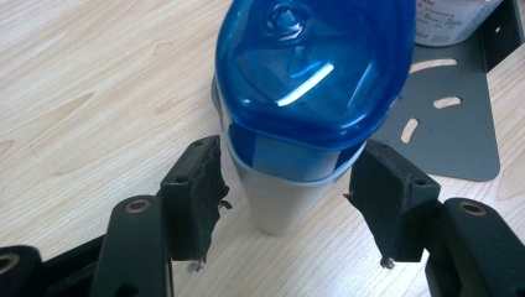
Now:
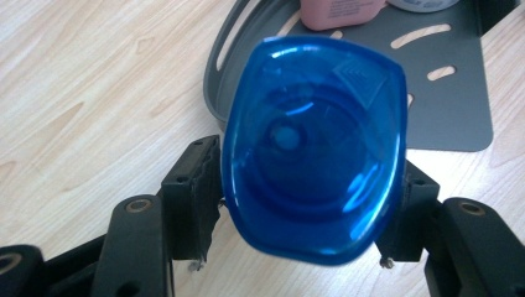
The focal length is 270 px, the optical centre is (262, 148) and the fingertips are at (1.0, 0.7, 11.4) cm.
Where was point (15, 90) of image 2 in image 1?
[30, 76]
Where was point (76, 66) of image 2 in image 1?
[93, 60]
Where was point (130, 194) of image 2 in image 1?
[122, 186]
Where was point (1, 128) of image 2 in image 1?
[8, 108]
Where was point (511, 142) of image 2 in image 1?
[520, 177]
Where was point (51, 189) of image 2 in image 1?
[42, 172]
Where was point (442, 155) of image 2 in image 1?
[447, 181]
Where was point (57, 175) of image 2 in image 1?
[52, 158]
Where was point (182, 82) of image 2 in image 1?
[192, 84]
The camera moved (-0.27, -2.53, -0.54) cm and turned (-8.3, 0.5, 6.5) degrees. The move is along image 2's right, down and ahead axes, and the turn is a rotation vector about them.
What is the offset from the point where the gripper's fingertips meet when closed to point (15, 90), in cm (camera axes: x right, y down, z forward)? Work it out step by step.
Same point in image 1: (30, 76)
Lens distortion: small
Corrected for the turn = (30, 76) rotated by (8.3, -0.5, -6.5) degrees = (6, 60)
Disparity in y = 60 - 90 = -30 px
Pixels from centre = 60 - 148 = -88 px
Depth = (focal length × move down - pixels from centre × move ahead) / disparity = (270 × (-2.53) - (-88) × (-0.54)) / (-30) = (-683.1 - 47.52) / (-30) = -730.62 / (-30) = 24.4 cm
Right of the camera ≈ -22.6 cm
Down from the camera ≈ -5.3 cm
From the fingertips = (right, down, depth) - fingertips = (-22.6, -5.3, 24.4) - (1.0, 0.7, 11.4) = (-23.6, -6.0, 13.0) cm
Is that point where the fingertips would close? no
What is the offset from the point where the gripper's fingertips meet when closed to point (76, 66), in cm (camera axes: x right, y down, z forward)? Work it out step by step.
Same point in image 1: (93, 60)
Lens distortion: small
Corrected for the turn = (93, 60) rotated by (8.3, -0.5, -6.5) degrees = (68, 35)
Disparity in y = 35 - 66 = -31 px
Pixels from centre = 35 - 148 = -113 px
Depth = (focal length × move down - pixels from centre × move ahead) / disparity = (270 × (-2.53) - (-113) × (-0.54)) / (-31) = (-683.1 - 61.02) / (-31) = -744.12 / (-31) = 24.0 cm
Right of the camera ≈ -16.8 cm
Down from the camera ≈ -7.5 cm
From the fingertips = (right, down, depth) - fingertips = (-16.8, -7.5, 24.0) - (1.0, 0.7, 11.4) = (-17.8, -8.2, 12.6) cm
Is that point where the fingertips would close? no
